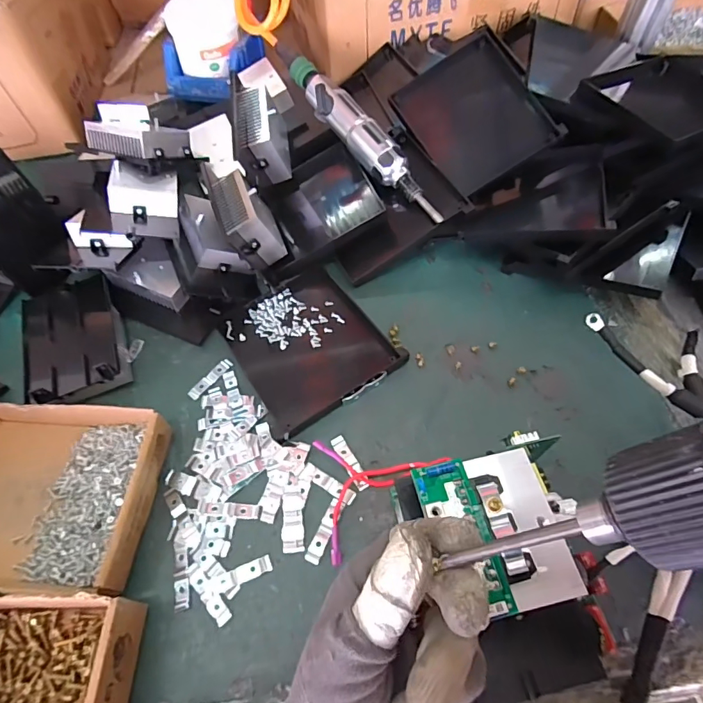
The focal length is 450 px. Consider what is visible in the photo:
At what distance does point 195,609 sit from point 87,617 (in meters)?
0.077

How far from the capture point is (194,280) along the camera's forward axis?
0.461 metres

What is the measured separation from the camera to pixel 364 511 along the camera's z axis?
1.184ft

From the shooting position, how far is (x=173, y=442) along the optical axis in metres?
0.398

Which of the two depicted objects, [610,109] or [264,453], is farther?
[610,109]

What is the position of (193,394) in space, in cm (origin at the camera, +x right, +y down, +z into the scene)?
(-14.8, 4.0, 42.2)

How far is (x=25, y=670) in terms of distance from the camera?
30.9 cm

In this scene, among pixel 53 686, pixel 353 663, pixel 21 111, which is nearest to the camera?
pixel 353 663

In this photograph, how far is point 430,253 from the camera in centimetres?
50.1

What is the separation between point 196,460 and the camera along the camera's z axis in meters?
0.385

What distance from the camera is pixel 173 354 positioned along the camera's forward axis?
1.470 feet

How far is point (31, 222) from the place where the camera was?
464 mm

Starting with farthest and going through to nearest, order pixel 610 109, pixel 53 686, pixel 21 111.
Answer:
pixel 21 111
pixel 610 109
pixel 53 686

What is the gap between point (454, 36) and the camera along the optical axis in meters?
0.600

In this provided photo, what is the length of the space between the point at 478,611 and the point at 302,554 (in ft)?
0.692

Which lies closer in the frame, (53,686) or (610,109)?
(53,686)

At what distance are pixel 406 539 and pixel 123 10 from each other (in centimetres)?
101.3

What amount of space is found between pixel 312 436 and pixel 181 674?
190 millimetres

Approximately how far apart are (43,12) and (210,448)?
0.584 metres

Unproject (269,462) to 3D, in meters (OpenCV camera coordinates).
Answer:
(-0.069, 0.094, 0.379)

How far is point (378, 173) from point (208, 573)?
1.350ft

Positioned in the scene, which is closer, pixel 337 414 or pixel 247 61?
pixel 337 414

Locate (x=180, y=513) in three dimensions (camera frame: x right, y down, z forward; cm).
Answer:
(-13.8, 13.1, 36.3)
